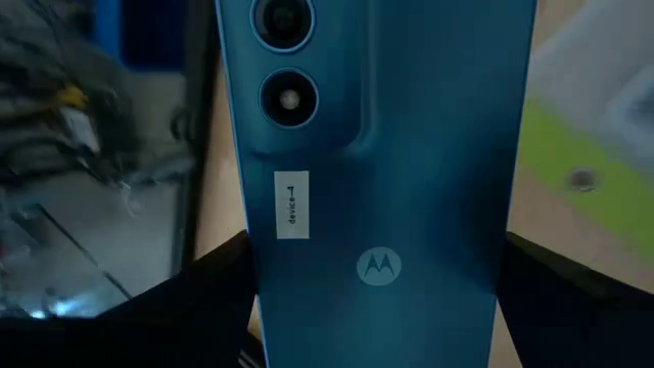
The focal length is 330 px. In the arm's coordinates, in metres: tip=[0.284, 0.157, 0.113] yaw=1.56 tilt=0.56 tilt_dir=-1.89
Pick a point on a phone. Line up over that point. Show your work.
Phone: at (378, 184)
Spot straight below the gripper: (360, 244)
Offset right in the image ≈ 0.013 m
Offset up in the image ≈ 0.025 m
Image right, in the arm's axes = (cos(yaw), sin(yaw)) = (cos(1.56), sin(1.56)) = (0.011, 1.000)
Image up, in the arm's axes = (-sin(yaw), cos(yaw)) = (-1.000, 0.011)
Move = offset right × image right + offset up × image up = 0.013 × (0.011, 1.000) + 0.025 × (-1.000, 0.011) = (-0.025, 0.013) m
Goal = tip + move = (0.284, 0.157) + (-0.025, 0.013) = (0.259, 0.170) m
Length of the move = √((-0.025)² + 0.013²) = 0.028 m
Lined up to begin with (within 0.02 m)? 0.028 ≥ 0.02, so no
